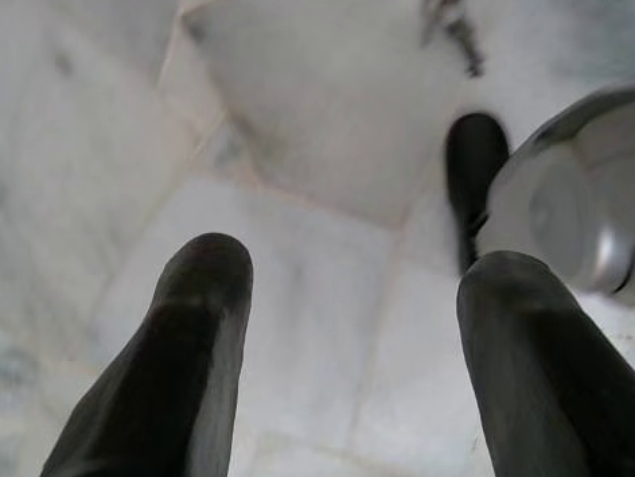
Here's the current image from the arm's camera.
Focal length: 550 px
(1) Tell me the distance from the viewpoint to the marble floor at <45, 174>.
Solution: Roughly 65.9 cm.
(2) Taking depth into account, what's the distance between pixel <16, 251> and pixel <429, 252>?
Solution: About 50.7 cm.
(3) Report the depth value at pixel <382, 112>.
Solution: Looks like 60.2 cm.
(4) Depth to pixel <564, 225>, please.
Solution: Looks like 26.4 cm.
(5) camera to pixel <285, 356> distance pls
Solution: 66.6 cm, roughly.
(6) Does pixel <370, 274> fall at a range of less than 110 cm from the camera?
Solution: yes
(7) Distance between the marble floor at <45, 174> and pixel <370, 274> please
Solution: My estimate is 40.8 cm.
